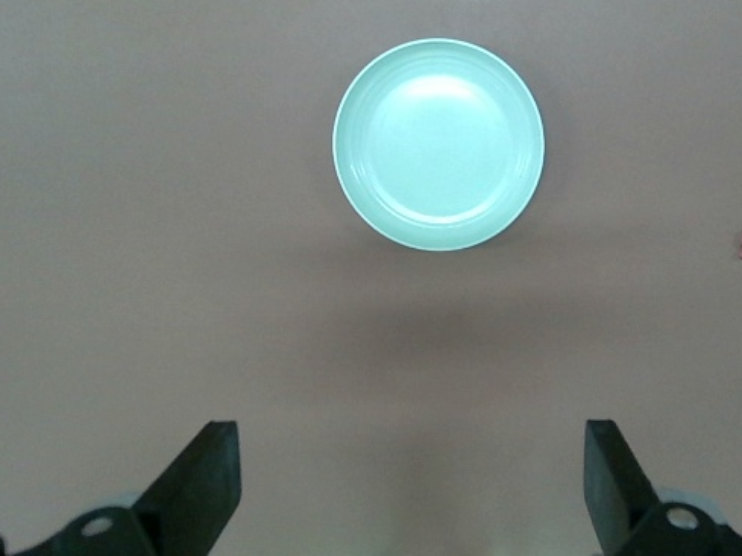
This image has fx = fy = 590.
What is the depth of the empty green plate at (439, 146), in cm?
54.6
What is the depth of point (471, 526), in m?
0.644
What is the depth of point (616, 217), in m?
0.579
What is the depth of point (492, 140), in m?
0.563
